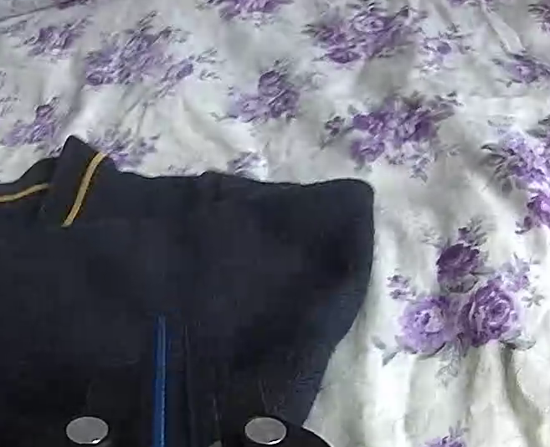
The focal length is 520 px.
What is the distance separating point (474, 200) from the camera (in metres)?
0.19

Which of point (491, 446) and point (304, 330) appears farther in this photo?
point (304, 330)

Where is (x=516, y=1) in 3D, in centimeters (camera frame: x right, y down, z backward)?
(17.3, -14.6, -30.4)

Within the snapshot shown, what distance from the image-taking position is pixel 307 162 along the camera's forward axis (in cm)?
23.8

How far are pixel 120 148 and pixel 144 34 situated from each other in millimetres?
113

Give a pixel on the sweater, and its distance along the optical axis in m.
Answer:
[17, 291], 0.181 m

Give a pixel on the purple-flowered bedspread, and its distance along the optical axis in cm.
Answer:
(544, 174), 19.7 cm

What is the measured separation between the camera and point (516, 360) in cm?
14.4

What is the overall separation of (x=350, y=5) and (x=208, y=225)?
20.6 cm

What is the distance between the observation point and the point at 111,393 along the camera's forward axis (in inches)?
3.58

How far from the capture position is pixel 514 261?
0.17 meters

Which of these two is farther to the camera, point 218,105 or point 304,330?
point 218,105

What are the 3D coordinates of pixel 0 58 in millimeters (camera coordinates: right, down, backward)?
(-227, -140, -374)

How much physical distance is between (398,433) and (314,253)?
2.76 inches

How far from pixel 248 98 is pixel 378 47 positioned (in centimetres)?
8.5

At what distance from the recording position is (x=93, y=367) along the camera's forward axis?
157 mm

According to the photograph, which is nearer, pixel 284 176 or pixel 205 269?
pixel 205 269

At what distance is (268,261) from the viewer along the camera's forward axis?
18.2 centimetres

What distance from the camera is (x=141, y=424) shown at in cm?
8.4
